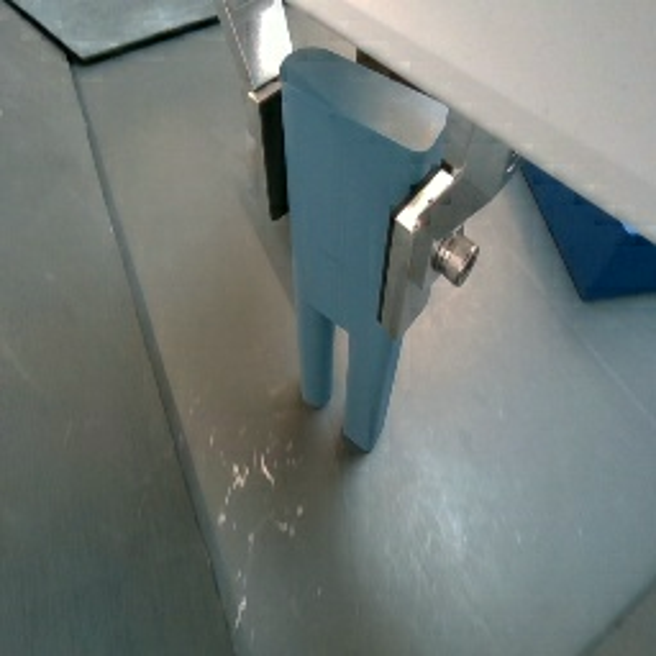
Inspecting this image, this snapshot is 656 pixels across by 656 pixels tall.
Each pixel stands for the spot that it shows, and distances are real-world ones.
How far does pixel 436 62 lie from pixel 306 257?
0.087 metres

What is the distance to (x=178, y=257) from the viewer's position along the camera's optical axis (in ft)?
0.941

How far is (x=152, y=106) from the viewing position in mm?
366

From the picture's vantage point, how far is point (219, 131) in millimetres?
349

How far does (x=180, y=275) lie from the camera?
0.280 m

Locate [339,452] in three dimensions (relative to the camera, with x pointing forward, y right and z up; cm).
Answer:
(22.6, 1.1, -5.3)

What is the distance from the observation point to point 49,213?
0.823 feet

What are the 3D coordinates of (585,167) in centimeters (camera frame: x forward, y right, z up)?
(6.6, 4.4, 2.0)

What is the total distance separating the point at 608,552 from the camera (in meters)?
0.202

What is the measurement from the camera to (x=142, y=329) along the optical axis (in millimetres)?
261

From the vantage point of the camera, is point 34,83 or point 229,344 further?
point 34,83

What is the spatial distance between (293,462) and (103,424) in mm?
98

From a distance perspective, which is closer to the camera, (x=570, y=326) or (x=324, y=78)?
(x=324, y=78)

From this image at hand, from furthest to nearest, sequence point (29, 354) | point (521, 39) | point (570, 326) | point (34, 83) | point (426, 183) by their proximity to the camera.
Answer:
1. point (34, 83)
2. point (570, 326)
3. point (29, 354)
4. point (426, 183)
5. point (521, 39)

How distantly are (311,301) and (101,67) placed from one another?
0.360m

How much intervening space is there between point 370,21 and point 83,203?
10.46 inches

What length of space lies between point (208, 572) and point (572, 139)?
0.619 feet

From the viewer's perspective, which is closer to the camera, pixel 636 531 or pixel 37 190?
pixel 636 531

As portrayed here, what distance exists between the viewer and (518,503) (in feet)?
0.699

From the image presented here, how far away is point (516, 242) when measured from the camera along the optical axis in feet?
0.965

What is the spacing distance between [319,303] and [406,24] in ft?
0.329

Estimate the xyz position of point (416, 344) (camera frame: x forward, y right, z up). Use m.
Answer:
(0.256, 0.061, -0.008)

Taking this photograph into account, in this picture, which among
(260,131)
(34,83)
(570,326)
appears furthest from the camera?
(34,83)
